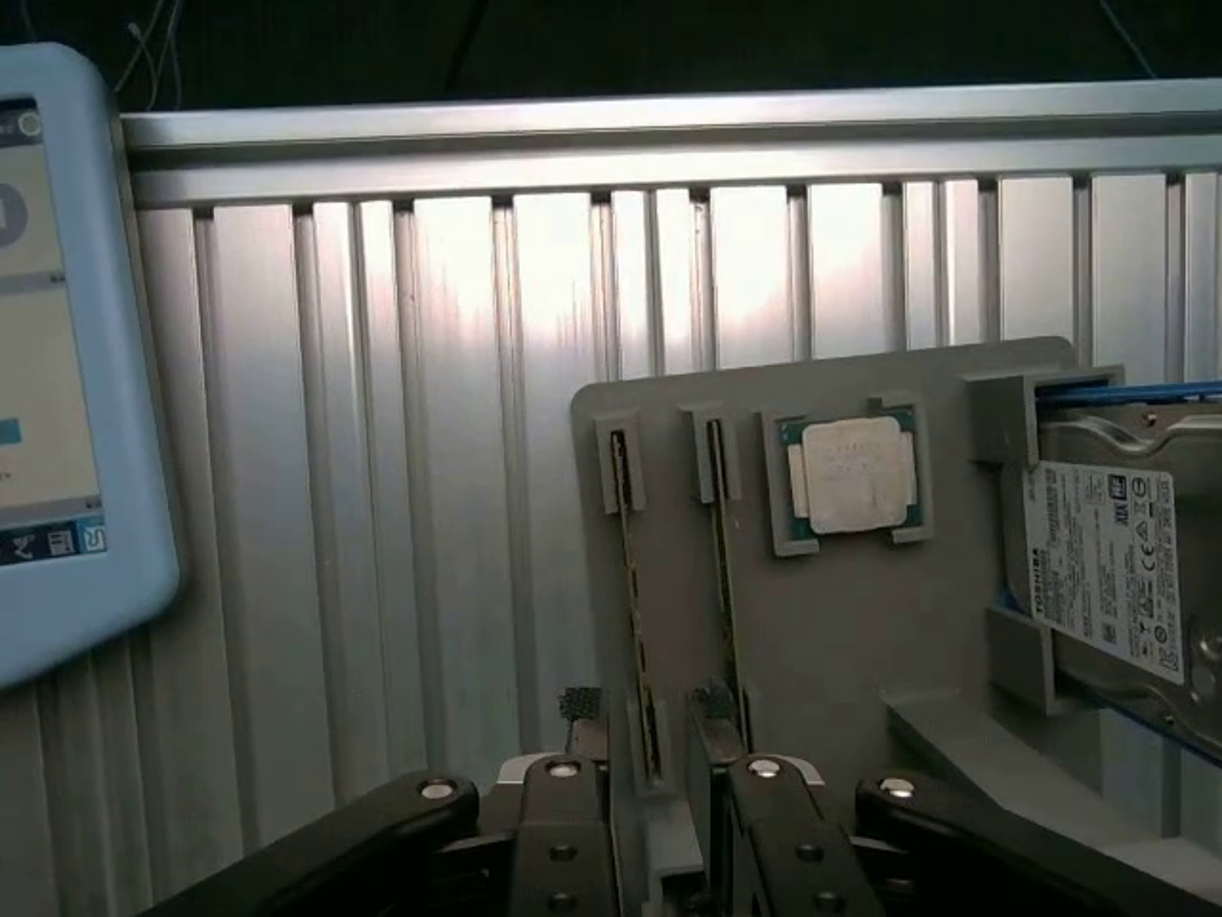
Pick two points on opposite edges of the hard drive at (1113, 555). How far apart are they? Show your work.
Physical size ≈ 10.3 cm
Edges: (1113, 388), (1113, 703)
Size in pixels = 703 − 388 = 315 px
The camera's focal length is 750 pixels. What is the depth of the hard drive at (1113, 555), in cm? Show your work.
Distance from the camera = focal length × physical size / size in pixels = 750 × 10.3 / 315 = 24.5 cm
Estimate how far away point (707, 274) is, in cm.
30.8
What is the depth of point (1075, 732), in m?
0.32
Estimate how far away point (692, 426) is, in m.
0.30
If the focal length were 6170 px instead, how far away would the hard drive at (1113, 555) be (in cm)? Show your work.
Distance from the camera = focal length × physical size / size in pixels = 6170 × 10.3 / 315 = 201.7 cm
